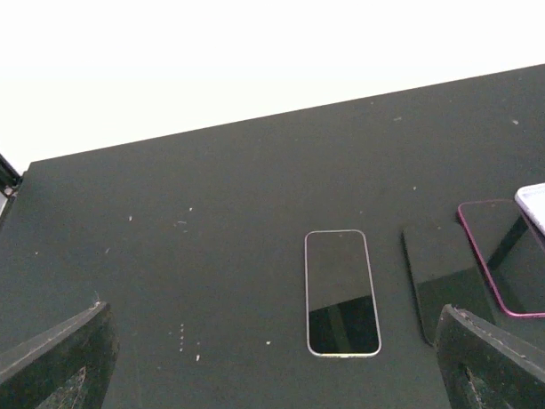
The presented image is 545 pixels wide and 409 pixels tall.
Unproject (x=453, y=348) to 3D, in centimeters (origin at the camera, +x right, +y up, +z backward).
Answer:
(4.6, -3.6, -8.6)

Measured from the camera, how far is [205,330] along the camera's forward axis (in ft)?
1.211

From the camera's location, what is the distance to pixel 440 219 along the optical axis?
43.3 centimetres

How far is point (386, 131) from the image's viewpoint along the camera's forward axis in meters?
0.555

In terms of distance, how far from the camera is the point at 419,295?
363 millimetres

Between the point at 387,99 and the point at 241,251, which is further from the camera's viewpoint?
the point at 387,99

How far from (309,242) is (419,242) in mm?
128

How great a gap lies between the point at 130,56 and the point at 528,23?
645mm

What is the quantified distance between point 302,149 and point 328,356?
313 millimetres

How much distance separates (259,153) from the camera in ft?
1.806

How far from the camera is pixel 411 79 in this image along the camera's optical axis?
0.615 meters

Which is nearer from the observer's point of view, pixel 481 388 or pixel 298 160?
pixel 481 388

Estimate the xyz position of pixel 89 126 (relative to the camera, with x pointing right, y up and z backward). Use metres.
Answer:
(-0.302, 0.128, -0.573)

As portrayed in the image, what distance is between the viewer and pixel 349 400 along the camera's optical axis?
312 mm

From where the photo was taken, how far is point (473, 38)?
22.78 inches

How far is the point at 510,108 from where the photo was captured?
0.564 meters

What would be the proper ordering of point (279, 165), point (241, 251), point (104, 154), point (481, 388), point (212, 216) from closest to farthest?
1. point (481, 388)
2. point (241, 251)
3. point (212, 216)
4. point (279, 165)
5. point (104, 154)

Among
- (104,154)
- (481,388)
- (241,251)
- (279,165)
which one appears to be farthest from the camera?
(104,154)

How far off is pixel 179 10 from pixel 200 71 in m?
0.090

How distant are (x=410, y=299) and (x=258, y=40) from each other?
0.413 m

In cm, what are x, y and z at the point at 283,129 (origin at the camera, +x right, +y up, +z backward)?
(1.8, 12.6, -58.6)

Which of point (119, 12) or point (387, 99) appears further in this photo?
point (387, 99)

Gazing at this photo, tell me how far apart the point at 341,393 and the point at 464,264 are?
0.193 metres
